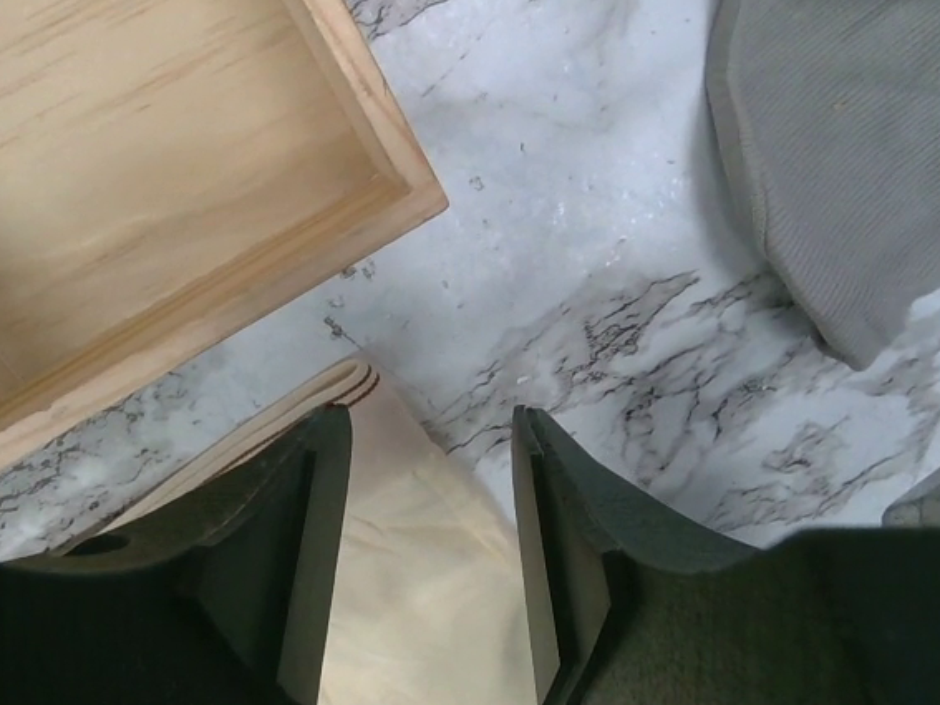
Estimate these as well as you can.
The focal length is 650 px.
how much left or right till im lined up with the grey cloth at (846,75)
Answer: 11.1 cm to the right
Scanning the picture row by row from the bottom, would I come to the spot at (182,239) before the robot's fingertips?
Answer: no
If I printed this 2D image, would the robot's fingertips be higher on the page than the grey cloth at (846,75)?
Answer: no
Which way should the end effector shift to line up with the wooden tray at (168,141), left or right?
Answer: left
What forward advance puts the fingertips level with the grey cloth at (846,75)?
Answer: 8.4 cm
